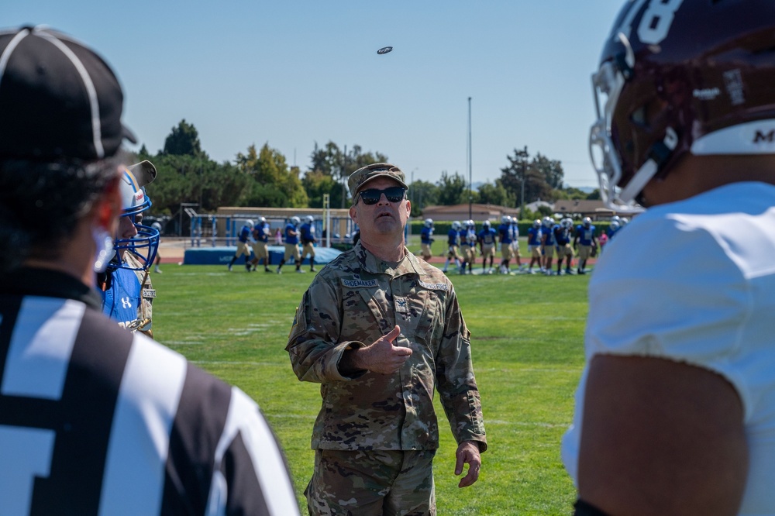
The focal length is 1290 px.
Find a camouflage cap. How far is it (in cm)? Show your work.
Pixel: (373, 174)
Edges: (347, 181), (401, 170)
Span in pixels = √((401 − 347)² + (181 − 170)²) = 55 px
Real span ≈ 17.6 cm
Distance = focal length × real span ÷ span in pixels = 1290 × 17.6 ÷ 55 = 412.8 cm
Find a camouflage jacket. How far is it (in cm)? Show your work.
Pixel: (363, 321)
Edges: (337, 257), (433, 448)
Span in pixels = √((433 − 337)² + (448 − 257)²) = 214 px
Real span ≈ 64.2 cm
Distance = focal length × real span ÷ span in pixels = 1290 × 64.2 ÷ 214 = 387.0 cm
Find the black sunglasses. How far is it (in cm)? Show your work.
Pixel: (377, 194)
Edges: (360, 197), (405, 193)
Span in pixels = √((405 − 360)² + (197 − 193)²) = 45 px
Real span ≈ 14.3 cm
Distance = focal length × real span ÷ span in pixels = 1290 × 14.3 ÷ 45 = 409.9 cm
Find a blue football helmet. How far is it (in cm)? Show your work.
Pixel: (134, 211)
Edges: (133, 270), (139, 163)
Span in pixels = √((139 − 133)² + (270 − 163)²) = 107 px
Real span ≈ 34.7 cm
Distance = focal length × real span ÷ span in pixels = 1290 × 34.7 ÷ 107 = 418.3 cm
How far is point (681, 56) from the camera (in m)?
2.366
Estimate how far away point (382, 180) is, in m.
4.112
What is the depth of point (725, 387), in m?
2.225
